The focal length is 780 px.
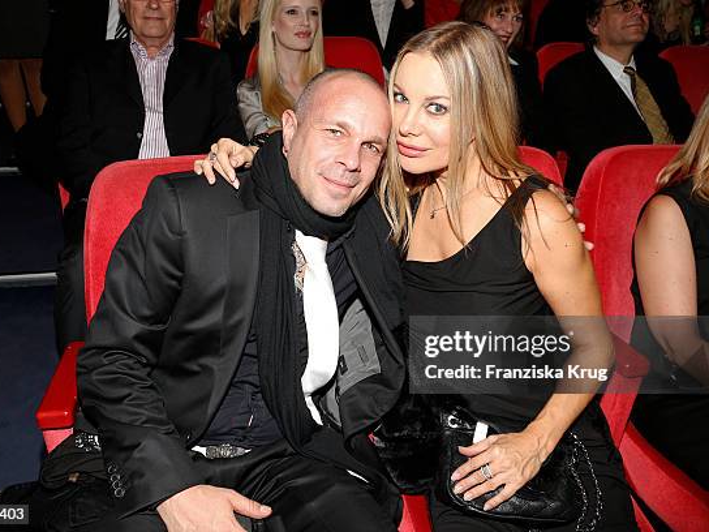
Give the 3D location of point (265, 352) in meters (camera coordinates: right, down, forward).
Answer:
(-0.18, 0.18, 1.59)

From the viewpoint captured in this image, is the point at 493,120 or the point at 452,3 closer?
the point at 493,120

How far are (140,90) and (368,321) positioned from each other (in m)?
1.59

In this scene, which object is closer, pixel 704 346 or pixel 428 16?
pixel 704 346

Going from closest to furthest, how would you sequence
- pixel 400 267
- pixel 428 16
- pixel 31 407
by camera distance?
pixel 400 267
pixel 31 407
pixel 428 16

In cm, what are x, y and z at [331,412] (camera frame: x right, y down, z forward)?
(-5, 33, 176)

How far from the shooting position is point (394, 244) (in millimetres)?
1808

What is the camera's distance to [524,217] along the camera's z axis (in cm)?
171

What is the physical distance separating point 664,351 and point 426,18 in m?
3.05

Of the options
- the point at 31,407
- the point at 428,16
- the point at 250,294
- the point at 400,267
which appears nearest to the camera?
the point at 250,294

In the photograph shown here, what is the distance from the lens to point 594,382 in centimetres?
172

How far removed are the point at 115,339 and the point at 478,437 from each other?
0.78 m

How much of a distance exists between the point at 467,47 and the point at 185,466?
3.43ft

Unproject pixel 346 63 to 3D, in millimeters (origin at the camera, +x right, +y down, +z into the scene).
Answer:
(-37, -873, 3346)

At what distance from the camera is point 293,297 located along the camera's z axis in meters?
1.61

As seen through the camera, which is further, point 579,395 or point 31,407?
point 31,407

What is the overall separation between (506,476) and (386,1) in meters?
3.33

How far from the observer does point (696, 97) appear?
3.43 m

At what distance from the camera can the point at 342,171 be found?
1581 millimetres

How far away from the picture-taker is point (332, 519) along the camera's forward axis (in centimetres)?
153

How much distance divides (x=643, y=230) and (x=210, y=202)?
103 cm

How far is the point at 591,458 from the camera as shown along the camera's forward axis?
1710 mm

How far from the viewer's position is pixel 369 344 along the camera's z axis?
5.75 feet
